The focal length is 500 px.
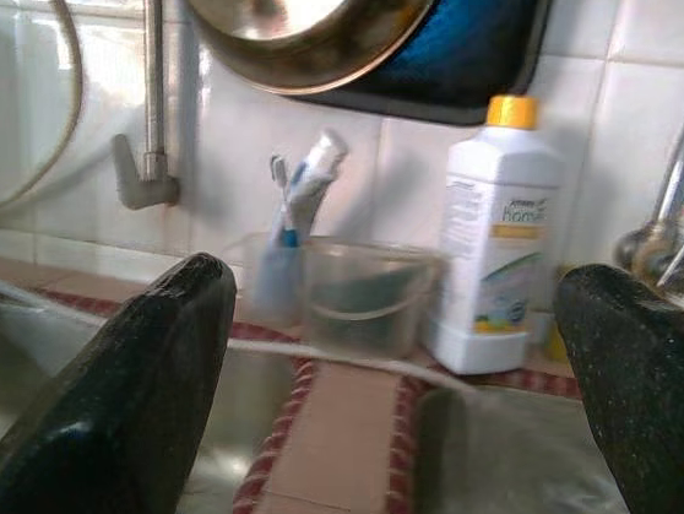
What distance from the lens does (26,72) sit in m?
0.525

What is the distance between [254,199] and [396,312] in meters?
0.205

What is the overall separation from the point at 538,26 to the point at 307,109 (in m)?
0.219

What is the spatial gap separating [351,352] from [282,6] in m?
0.284

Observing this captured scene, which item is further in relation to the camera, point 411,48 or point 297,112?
point 297,112

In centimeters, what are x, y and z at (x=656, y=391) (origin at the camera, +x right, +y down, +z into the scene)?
(4.5, 1.9, 6.9)

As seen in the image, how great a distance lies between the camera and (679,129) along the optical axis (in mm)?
435

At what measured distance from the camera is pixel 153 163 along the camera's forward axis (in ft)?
1.578

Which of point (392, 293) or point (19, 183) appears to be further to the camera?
point (19, 183)

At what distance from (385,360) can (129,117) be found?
363mm

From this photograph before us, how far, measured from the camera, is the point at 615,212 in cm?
45.9

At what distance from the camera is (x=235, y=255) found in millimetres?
530

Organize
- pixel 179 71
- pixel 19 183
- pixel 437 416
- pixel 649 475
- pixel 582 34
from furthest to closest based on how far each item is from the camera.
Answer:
pixel 19 183
pixel 179 71
pixel 582 34
pixel 437 416
pixel 649 475

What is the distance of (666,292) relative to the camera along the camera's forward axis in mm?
398

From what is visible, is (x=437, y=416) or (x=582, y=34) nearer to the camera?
(x=437, y=416)

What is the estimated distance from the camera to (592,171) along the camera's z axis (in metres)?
0.455

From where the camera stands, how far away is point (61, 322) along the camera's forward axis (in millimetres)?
476

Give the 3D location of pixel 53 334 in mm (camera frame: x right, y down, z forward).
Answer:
(-280, 75, 480)

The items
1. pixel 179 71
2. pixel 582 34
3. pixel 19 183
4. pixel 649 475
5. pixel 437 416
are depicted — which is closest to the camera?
pixel 649 475

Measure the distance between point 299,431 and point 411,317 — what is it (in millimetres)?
139

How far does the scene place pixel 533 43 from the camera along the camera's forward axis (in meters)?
0.406

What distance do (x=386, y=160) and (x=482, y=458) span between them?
0.280m

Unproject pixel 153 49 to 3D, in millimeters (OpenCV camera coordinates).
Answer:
(-177, -195, 463)
